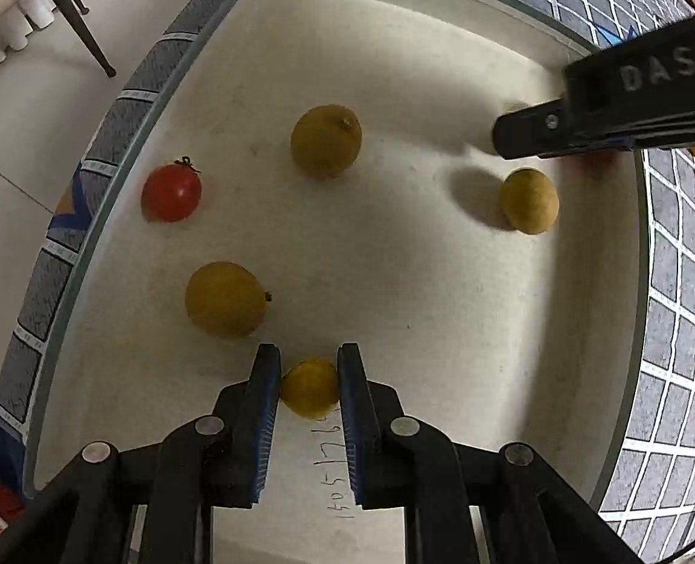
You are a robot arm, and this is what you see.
I want to know how far pixel (363, 456) is from the camera. Give it in centimetres. No need to be exact.
=> 7 cm.
In this picture, how far from the camera is pixel (333, 354), in centimetres? No need to be exact.
=> 13 cm.
From the camera's viewpoint, is pixel (20, 243) closer in than pixel (382, 230)? Write 1 for yes and 0 for no.
=> 0
Of pixel (75, 336) and pixel (453, 317), which one is farther from the camera?
=> Pixel (453, 317).
Compute the depth of pixel (137, 101) in camera coordinates. Give it in centimetres. No need to be exact.
=> 14 cm.
